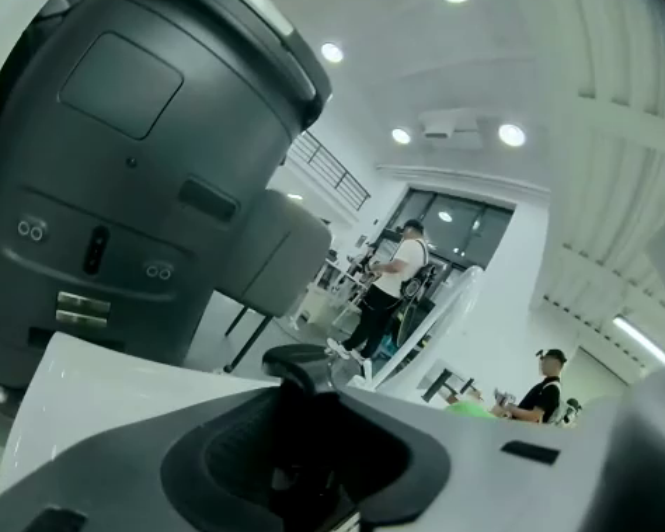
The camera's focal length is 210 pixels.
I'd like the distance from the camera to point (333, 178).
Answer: Approximately 582.9 cm
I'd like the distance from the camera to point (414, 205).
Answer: Approximately 594.6 cm
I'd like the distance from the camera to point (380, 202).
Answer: Approximately 637.2 cm
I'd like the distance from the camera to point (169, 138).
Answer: Approximately 23.7 cm
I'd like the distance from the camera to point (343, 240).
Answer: Approximately 666.7 cm
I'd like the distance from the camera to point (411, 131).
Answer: Approximately 478.6 cm
